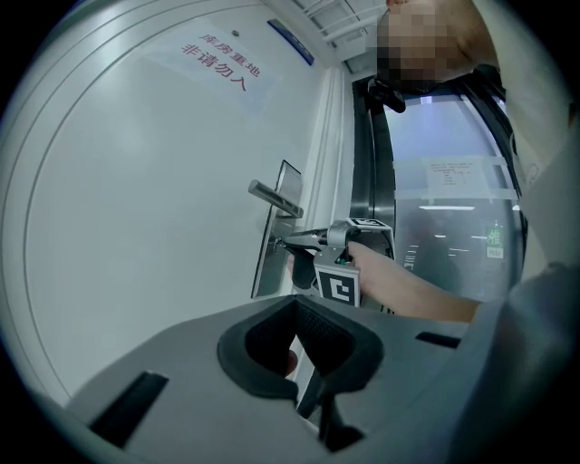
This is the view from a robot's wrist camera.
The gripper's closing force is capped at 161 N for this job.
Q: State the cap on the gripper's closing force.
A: 161 N
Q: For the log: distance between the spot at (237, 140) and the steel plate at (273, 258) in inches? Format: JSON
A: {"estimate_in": 10.3}
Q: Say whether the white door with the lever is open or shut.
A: It looks shut.
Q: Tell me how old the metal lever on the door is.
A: The photo can't show how old the lever is.
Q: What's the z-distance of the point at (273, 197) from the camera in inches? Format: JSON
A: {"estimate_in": 9.0}
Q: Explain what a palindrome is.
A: A palindrome is a word or phrase that reads the same forwards and backwards.
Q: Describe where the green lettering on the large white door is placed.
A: The lettering on the large white door is red, not green, and it is on the upper part of the door.
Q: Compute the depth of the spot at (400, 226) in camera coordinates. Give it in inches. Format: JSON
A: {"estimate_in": 21.0}
